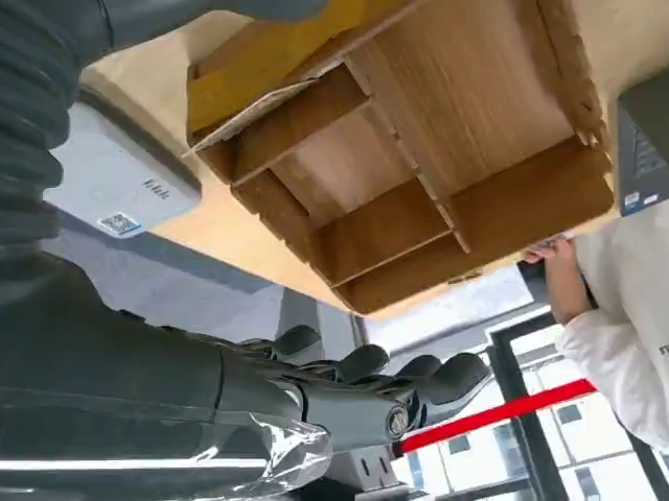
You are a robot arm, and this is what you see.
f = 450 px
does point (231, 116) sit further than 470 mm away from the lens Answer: No
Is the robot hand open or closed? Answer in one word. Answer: Open
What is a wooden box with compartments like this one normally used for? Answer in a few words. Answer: Storing and sorting items
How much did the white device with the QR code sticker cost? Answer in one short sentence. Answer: I can't tell its price from the photo.
